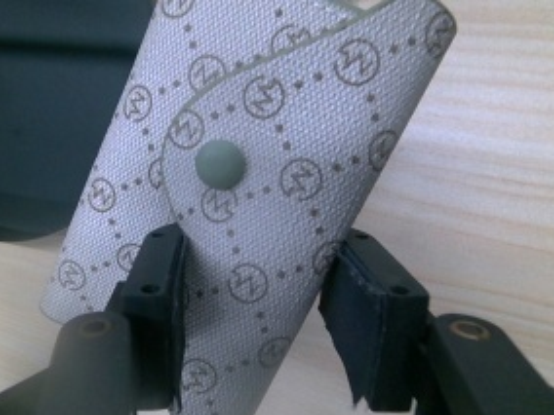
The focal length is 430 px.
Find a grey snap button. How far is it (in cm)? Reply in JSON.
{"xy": [219, 158], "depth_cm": 8.6}
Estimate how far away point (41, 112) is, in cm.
20.6
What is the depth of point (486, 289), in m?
0.16
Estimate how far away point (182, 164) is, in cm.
9.1
